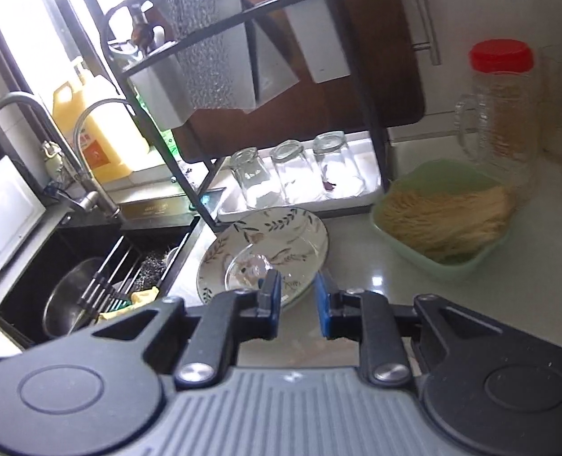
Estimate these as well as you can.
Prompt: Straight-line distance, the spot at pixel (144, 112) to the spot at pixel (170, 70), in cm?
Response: 7.6 centimeters

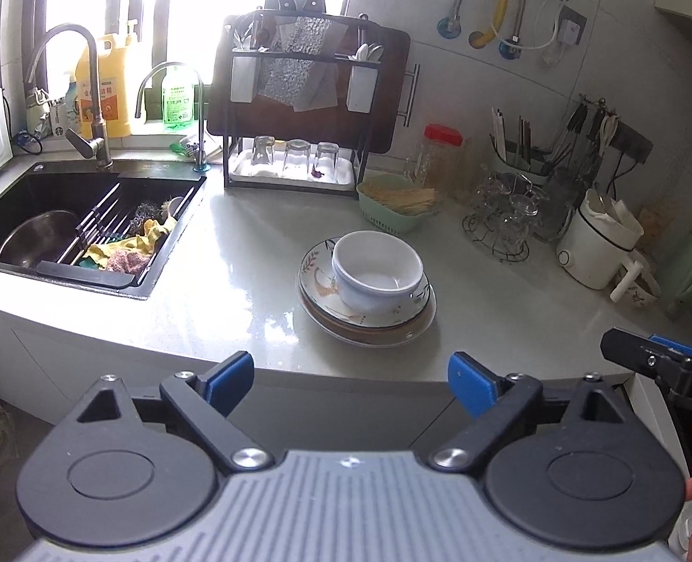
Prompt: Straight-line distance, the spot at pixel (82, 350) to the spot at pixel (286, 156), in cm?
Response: 55.8 centimeters

